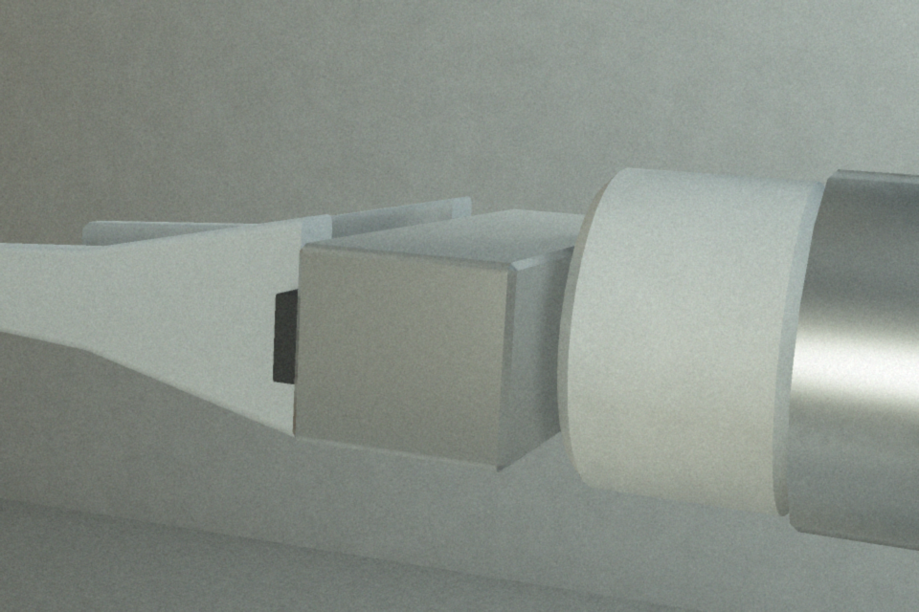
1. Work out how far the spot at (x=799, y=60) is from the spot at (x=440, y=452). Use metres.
2.214
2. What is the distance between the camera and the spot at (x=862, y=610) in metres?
2.476
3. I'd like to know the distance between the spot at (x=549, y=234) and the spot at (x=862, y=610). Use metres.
2.350
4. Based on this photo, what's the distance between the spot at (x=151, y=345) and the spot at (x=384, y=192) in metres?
2.370
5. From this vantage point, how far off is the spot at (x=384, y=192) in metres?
2.645
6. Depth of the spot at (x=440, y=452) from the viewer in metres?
0.248
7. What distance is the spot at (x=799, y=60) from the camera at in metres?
2.345
